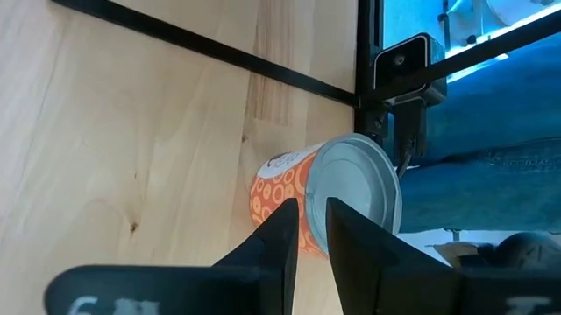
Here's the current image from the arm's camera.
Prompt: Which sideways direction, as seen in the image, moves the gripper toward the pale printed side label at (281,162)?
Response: left

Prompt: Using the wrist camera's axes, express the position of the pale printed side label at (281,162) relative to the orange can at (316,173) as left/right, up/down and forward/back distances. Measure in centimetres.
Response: 1.6 cm left; 0.5 cm up; 2.8 cm forward

